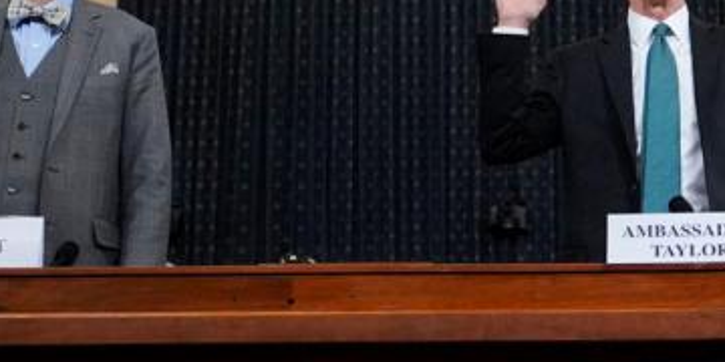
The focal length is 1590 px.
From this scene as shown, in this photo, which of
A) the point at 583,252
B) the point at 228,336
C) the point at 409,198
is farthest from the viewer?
the point at 409,198

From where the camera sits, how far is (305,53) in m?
7.70

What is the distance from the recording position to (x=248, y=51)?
25.3ft

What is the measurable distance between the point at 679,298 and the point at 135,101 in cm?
109

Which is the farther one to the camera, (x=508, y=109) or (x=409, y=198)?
(x=409, y=198)

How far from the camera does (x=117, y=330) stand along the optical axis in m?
1.62

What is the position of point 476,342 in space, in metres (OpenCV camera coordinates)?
(0.11, 0.16, 1.61)

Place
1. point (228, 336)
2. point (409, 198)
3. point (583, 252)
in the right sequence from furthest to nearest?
point (409, 198) > point (583, 252) > point (228, 336)

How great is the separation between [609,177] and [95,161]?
0.78 meters

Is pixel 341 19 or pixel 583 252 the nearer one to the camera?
pixel 583 252

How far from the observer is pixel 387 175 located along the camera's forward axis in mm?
7560

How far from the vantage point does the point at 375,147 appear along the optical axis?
7.57 m

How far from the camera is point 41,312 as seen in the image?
172cm

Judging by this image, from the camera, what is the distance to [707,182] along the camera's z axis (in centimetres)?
236

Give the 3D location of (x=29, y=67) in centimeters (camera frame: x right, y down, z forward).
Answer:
(-53, -18, 251)

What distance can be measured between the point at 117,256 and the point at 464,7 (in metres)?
5.42

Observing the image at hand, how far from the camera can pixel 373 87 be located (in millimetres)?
7641

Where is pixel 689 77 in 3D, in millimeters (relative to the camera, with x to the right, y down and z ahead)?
(512, -162, 2489)

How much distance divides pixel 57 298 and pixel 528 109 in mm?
967

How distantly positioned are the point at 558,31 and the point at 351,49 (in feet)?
3.29

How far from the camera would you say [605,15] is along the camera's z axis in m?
7.63

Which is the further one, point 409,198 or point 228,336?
point 409,198

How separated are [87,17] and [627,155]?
889 millimetres
